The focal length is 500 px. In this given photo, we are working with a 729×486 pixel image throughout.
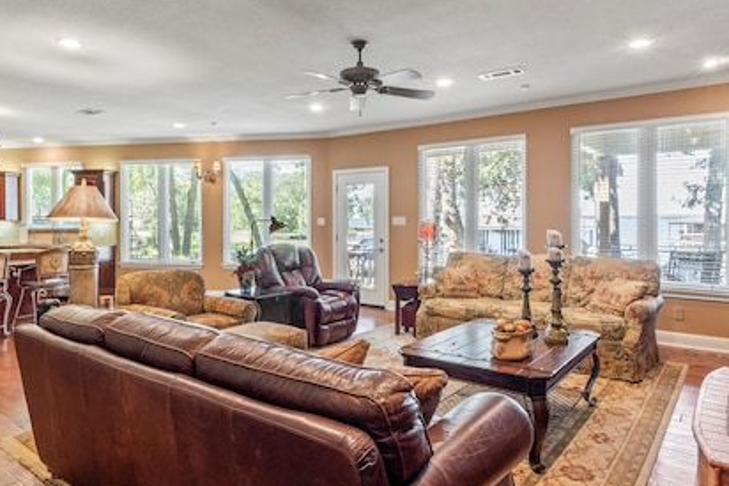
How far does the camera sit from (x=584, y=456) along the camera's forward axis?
2.90m

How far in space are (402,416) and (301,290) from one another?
391cm

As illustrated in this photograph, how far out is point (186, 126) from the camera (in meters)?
7.45

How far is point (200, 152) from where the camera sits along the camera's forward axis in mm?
8307

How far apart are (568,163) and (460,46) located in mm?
2513

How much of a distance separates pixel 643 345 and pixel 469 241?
2.84m

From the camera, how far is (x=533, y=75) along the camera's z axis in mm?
4921

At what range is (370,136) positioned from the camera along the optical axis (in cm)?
763

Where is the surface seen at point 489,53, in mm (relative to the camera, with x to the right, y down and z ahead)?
(1048, -1605, 4232)

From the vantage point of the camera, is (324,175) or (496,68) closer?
(496,68)

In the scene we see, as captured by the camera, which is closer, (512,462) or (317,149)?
(512,462)

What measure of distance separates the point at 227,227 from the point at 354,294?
3365mm

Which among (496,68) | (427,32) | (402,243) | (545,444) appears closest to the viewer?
(545,444)

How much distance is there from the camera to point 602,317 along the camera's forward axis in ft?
14.4

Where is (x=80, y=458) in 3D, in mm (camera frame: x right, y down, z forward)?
(-1264, 956, 2222)

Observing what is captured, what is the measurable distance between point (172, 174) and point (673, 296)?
292 inches

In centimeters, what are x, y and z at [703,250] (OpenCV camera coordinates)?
(339, 6, 518)

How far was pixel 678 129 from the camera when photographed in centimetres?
523

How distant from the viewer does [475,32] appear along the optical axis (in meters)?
3.74

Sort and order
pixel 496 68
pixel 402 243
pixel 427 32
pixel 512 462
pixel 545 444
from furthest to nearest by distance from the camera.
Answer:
pixel 402 243 > pixel 496 68 > pixel 427 32 > pixel 545 444 > pixel 512 462

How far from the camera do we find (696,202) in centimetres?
518

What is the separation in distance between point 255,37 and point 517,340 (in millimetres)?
2869

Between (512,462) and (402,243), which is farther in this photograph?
(402,243)
